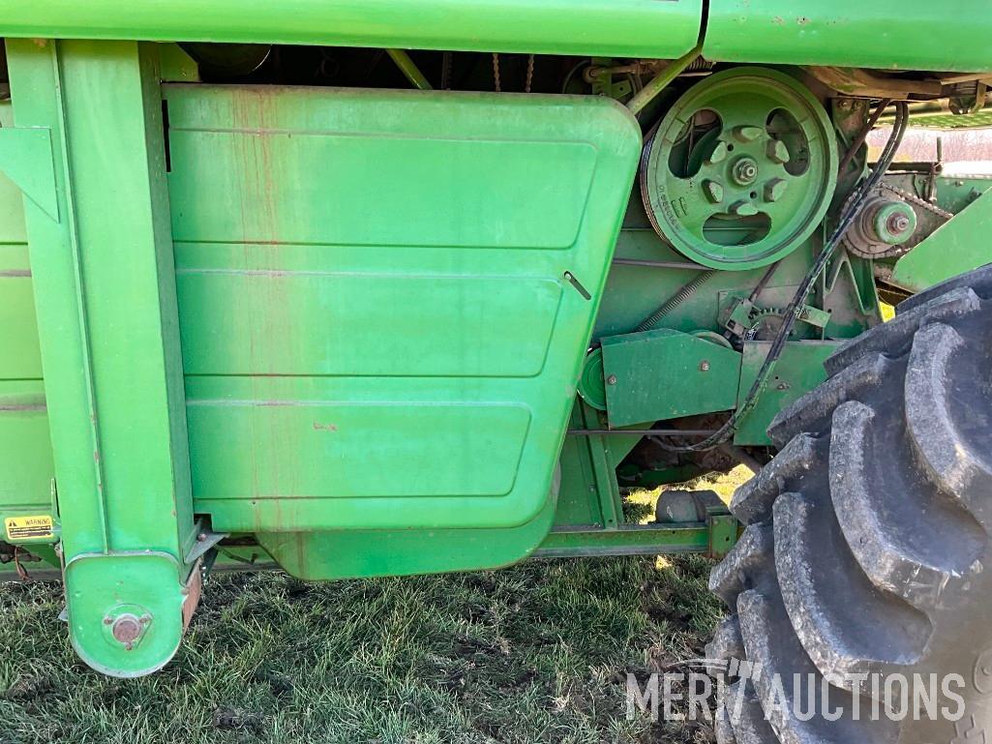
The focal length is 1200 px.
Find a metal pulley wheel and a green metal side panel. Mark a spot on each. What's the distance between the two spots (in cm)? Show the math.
Metal pulley wheel: pixel (740, 168), depth: about 272.9 cm
Green metal side panel: pixel (388, 312), depth: about 235.0 cm
Offset in the image plane: about 84.2 cm
Depth offset = 272.9 - 235.0 = 37.9 cm
Straight-line distance = sqrt(offset in the image plane^2 + depth offset^2) = sqrt(84.2^2 + 37.9^2) = 92.3 cm
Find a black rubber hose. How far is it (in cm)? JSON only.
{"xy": [806, 285], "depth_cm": 281.4}
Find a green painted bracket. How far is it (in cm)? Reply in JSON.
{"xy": [667, 376], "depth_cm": 281.8}
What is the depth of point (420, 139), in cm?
227.6
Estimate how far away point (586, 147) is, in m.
2.305
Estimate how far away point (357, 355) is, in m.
2.367
